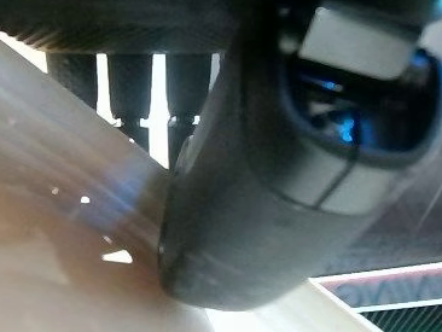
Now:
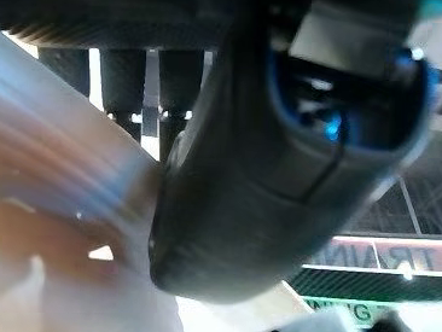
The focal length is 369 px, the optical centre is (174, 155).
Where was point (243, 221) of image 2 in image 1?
on the gripper
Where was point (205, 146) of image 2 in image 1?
on the gripper
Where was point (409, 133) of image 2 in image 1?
on the gripper
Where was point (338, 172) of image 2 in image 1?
on the gripper
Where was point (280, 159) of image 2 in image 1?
on the gripper
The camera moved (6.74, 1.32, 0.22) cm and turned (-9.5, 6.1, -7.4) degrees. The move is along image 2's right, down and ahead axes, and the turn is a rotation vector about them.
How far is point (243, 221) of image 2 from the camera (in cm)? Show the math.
In image 1: it moves with the camera, so can't triangulate
Depth ≈ 6.2 cm
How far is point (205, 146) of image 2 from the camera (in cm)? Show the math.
In image 1: it moves with the camera, so can't triangulate
Depth ≈ 6.1 cm
